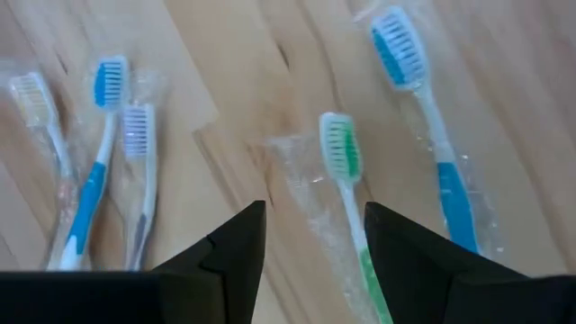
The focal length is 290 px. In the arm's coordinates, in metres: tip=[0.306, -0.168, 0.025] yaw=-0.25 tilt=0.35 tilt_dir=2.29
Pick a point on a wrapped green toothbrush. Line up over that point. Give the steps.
Wrapped green toothbrush: pixel (342, 171)
Spot straight below the gripper: (330, 189)
Offset right in the picture ≈ 0.006 m
Offset up in the picture ≈ 0.011 m
Picture right, in the arm's axes = (cos(yaw), sin(yaw)) = (cos(-0.25), sin(-0.25)) = (0.969, -0.247)
Picture up, in the arm's axes = (-sin(yaw), cos(yaw)) = (0.247, 0.969)
Move = offset right * picture right + offset up * picture up = 0.006 * (0.969, -0.247) + 0.011 * (0.247, 0.969) = (0.009, 0.009) m
Target = tip + move = (0.306, -0.168) + (0.009, 0.009) = (0.315, -0.159) m
Distance to move = sqrt(0.009^2 + 0.009^2) = 0.013 m
Lined up before the move (within 0.02 m)? 0.013 < 0.02, so yes
